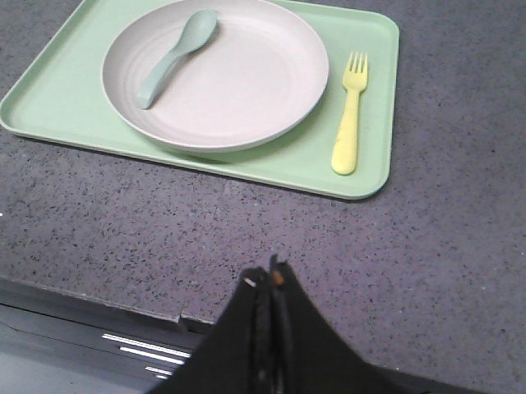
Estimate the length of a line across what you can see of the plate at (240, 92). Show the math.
Actual size ≈ 21.7 cm
Edge pixels: (102, 75), (327, 75)
Size in the image = 327 - 102 = 225 px
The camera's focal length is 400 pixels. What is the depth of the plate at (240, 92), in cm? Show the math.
Distance from the camera = focal length * actual size / size in the image = 400 * 21.7 / 225 = 38.6 cm
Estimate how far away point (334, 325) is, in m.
0.296
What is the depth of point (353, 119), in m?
0.387
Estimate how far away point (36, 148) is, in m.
0.380
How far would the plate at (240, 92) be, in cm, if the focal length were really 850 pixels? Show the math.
Distance from the camera = focal length * actual size / size in the image = 850 * 21.7 / 225 = 82.0 cm
